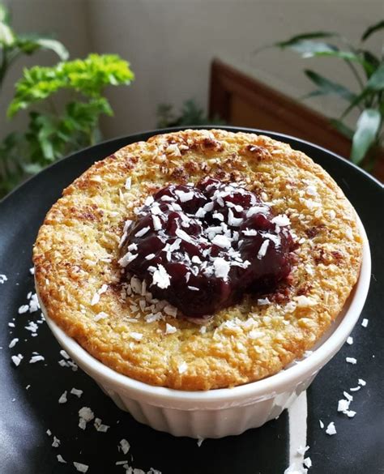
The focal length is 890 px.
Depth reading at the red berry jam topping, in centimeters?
26.2 centimetres.
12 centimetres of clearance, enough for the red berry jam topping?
Yes.
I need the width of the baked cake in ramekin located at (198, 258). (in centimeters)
9.7 centimetres.
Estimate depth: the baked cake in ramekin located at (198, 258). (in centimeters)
25.8 centimetres.
